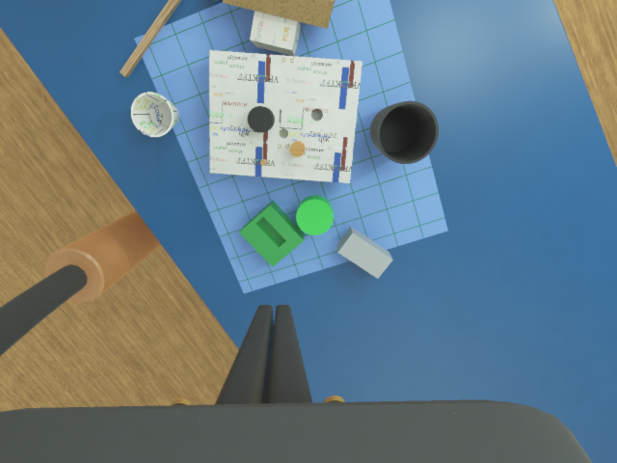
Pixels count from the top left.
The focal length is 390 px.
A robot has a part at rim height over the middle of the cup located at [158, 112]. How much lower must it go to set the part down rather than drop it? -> ~4.3 cm
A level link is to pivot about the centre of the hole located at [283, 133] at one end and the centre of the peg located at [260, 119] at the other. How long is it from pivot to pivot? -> ~3.0 cm
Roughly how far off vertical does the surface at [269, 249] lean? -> ~90 deg
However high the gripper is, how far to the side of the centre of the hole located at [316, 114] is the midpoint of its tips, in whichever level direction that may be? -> ~7.1 cm
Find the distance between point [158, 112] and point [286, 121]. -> ~18.7 cm
